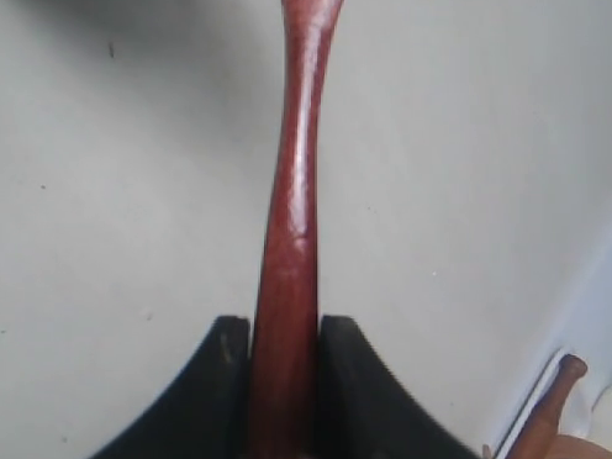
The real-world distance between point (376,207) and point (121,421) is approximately 17.9 cm.
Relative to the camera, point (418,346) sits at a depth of 43.1 cm.
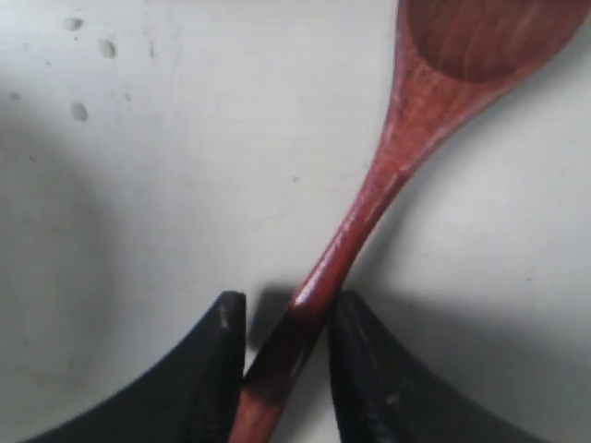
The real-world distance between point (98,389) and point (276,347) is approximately 6.8 cm.
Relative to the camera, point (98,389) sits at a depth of 14.1 cm.
